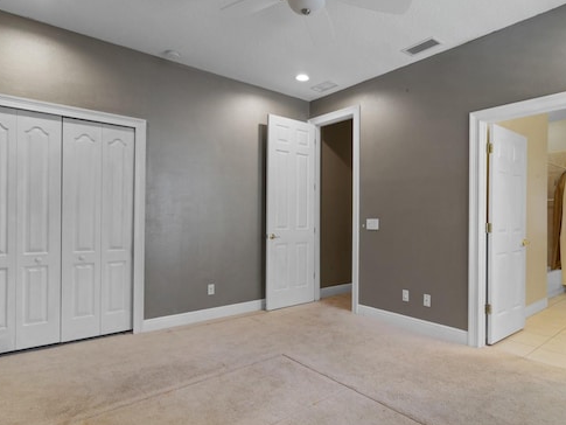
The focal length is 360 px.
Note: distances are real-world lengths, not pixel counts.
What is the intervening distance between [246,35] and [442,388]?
340 centimetres

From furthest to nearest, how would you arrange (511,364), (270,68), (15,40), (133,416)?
(270,68) > (15,40) > (511,364) > (133,416)

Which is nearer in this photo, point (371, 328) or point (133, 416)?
point (133, 416)

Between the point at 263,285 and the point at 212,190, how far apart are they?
1.40 meters

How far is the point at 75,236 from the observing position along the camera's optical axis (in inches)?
141

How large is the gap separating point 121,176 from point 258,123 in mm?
1809

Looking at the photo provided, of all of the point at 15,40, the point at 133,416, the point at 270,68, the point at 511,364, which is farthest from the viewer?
the point at 270,68

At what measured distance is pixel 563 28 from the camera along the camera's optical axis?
8.71 ft

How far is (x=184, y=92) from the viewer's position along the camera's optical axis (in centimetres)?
421

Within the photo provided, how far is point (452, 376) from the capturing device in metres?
2.60

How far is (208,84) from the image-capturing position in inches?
172

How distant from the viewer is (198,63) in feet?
13.6

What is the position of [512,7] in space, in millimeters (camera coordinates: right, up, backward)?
(1836, 1634, -2714)

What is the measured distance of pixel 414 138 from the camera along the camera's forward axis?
380 cm

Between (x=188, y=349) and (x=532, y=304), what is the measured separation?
414 cm

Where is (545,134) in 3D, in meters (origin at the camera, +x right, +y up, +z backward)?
(3.57, 1.06, -4.54)

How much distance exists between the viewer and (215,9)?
9.97 ft

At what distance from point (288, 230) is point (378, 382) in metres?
2.55

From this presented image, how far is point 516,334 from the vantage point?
3534 mm

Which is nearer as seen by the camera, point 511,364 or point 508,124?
point 511,364

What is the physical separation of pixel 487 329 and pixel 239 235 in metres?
2.97

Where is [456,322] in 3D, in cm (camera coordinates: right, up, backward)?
(172, -109, -336)

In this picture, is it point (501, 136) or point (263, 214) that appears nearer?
point (501, 136)
